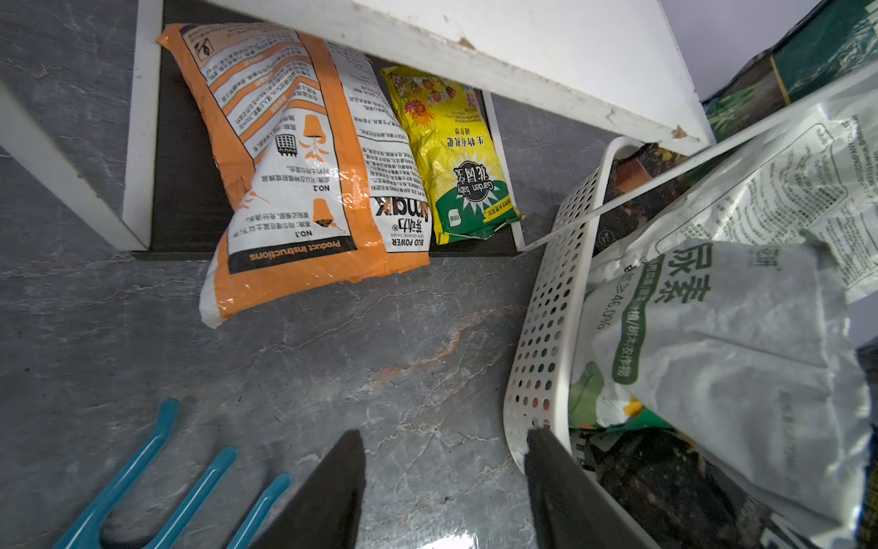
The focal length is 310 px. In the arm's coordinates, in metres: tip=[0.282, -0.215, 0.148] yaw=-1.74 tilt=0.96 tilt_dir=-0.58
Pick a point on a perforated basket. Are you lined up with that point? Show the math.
Perforated basket: at (547, 333)
Where the gripper would land if lowered vertically: (343, 423)
Offset right in the image ≈ 0.134 m
Offset up in the image ≈ 0.057 m
Image right, in the arm's axes = (cos(yaw), sin(yaw)) = (cos(-1.74), sin(-1.74)) = (-0.168, -0.986)
Image up, in the arm's axes = (-sin(yaw), cos(yaw)) = (0.986, -0.168)
Move = offset right * image right + offset up * image up = 0.134 * (-0.168, -0.986) + 0.057 * (0.986, -0.168) = (0.034, -0.142) m
Goal = tip + move = (0.282, -0.215) + (0.034, -0.142) = (0.316, -0.357) m
Distance to move = sqrt(0.034^2 + (-0.142)^2) = 0.146 m
Lined up (within 0.02 m)? 0.146 >= 0.02, so no
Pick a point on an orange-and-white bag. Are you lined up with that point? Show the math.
Orange-and-white bag: at (304, 181)
Where the gripper would land if lowered vertically: (343, 423)
Offset right in the image ≈ -0.050 m
Offset up in the image ≈ 0.112 m
Image right, in the arm's axes = (cos(yaw), sin(yaw)) = (cos(-1.74), sin(-1.74)) = (-0.168, -0.986)
Image up, in the arm's axes = (-sin(yaw), cos(yaw)) = (0.986, -0.168)
Move = offset right * image right + offset up * image up = -0.050 * (-0.168, -0.986) + 0.112 * (0.986, -0.168) = (0.119, 0.030) m
Goal = tip + move = (0.282, -0.215) + (0.119, 0.030) = (0.401, -0.185) m
Distance to move = sqrt(0.119^2 + 0.030^2) = 0.123 m
Lined up (within 0.02 m)? 0.123 >= 0.02, so no
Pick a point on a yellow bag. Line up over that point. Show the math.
Yellow bag: at (456, 157)
Where the gripper would land if lowered vertically: (343, 423)
Offset right in the image ≈ 0.062 m
Offset up in the image ≈ 0.194 m
Image right, in the arm's axes = (cos(yaw), sin(yaw)) = (cos(-1.74), sin(-1.74)) = (-0.168, -0.986)
Image up, in the arm's axes = (-sin(yaw), cos(yaw)) = (0.986, -0.168)
Move = offset right * image right + offset up * image up = 0.062 * (-0.168, -0.986) + 0.194 * (0.986, -0.168) = (0.181, -0.094) m
Goal = tip + move = (0.282, -0.215) + (0.181, -0.094) = (0.463, -0.309) m
Distance to move = sqrt(0.181^2 + (-0.094)^2) = 0.204 m
Lined up before moving (within 0.02 m)? 0.204 >= 0.02, so no
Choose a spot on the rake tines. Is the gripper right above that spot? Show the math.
Rake tines: at (201, 490)
Where the gripper would land if lowered vertically: (343, 423)
Offset right in the image ≈ -0.070 m
Offset up in the image ≈ -0.027 m
Image right, in the arm's axes = (cos(yaw), sin(yaw)) = (cos(-1.74), sin(-1.74)) = (-0.168, -0.986)
Image up, in the arm's axes = (-sin(yaw), cos(yaw)) = (0.986, -0.168)
Move = offset right * image right + offset up * image up = -0.070 * (-0.168, -0.986) + (-0.027) * (0.986, -0.168) = (-0.015, 0.074) m
Goal = tip + move = (0.282, -0.215) + (-0.015, 0.074) = (0.267, -0.141) m
Distance to move = sqrt((-0.015)^2 + 0.074^2) = 0.076 m
Lined up (within 0.02 m)? 0.076 >= 0.02, so no
